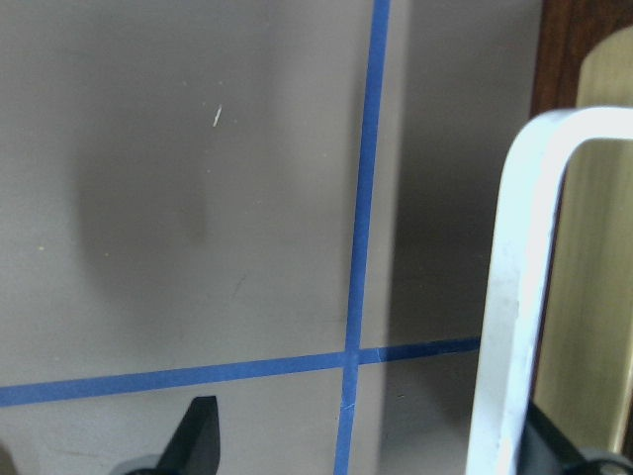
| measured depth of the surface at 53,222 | 20.7cm |
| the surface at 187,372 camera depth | 24.4cm |
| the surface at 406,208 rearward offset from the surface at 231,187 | 4.2cm |
